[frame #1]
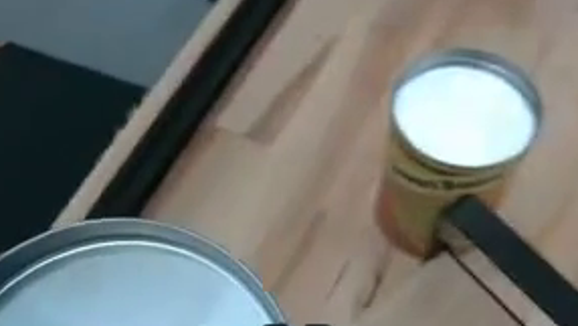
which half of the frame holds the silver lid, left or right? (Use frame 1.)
right
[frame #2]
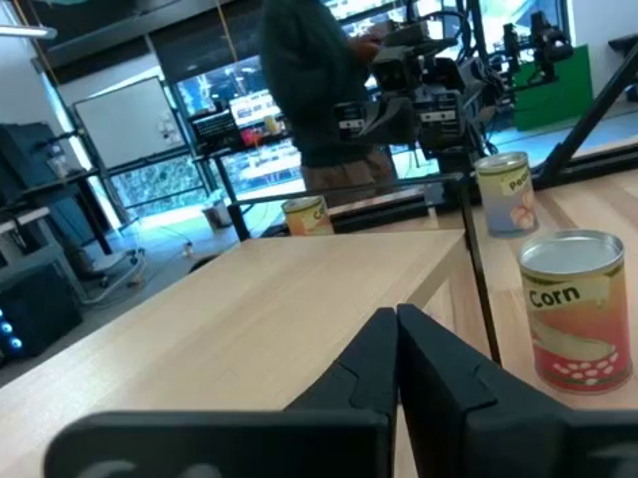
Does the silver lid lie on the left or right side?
right
